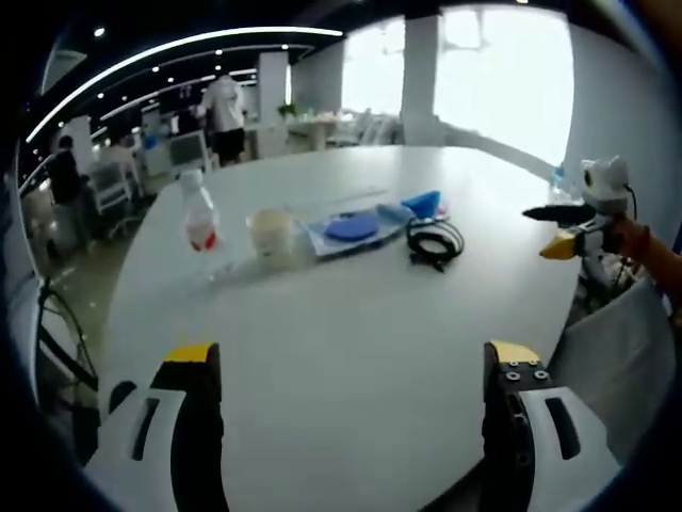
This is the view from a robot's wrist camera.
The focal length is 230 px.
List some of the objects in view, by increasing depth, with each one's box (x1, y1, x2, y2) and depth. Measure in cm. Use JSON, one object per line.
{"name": "clear plastic bottle", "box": [180, 170, 223, 252], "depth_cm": 25.6}
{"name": "beige cup", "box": [247, 209, 294, 269], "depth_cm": 30.0}
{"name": "blue round object", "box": [325, 214, 379, 242], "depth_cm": 43.1}
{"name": "black coiled cable", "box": [406, 219, 465, 273], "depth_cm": 46.0}
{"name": "blue plastic object", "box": [402, 191, 441, 219], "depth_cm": 50.3}
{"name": "computer monitor", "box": [167, 130, 211, 175], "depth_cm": 150.4}
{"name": "office chair", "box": [371, 116, 397, 145], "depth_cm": 232.9}
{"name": "green potted plant", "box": [277, 102, 296, 119], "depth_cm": 296.6}

